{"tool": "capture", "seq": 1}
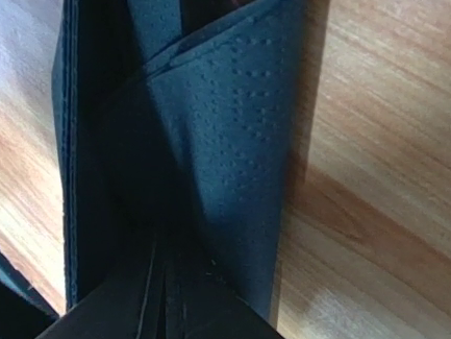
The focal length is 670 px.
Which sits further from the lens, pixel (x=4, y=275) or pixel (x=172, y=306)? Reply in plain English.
Pixel (x=4, y=275) lies farther out.
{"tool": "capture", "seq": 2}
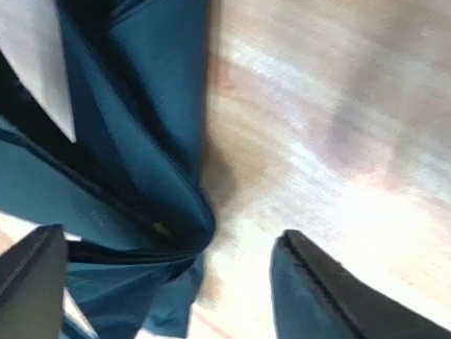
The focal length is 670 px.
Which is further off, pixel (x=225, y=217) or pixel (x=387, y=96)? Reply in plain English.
Looks like pixel (x=225, y=217).
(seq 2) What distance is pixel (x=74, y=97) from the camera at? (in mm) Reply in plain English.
About 202 mm from the camera.
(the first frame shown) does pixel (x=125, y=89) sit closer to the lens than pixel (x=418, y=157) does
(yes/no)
no
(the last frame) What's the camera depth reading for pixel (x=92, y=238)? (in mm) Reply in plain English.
It's roughly 228 mm from the lens.
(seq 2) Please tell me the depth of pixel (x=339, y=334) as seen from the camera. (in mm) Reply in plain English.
About 89 mm.
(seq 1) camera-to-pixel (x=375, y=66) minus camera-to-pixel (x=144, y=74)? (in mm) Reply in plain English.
Looks like -28 mm.
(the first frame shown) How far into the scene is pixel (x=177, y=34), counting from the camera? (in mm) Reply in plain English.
Its depth is about 98 mm.
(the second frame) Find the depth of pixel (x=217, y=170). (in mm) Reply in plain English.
That's 207 mm.
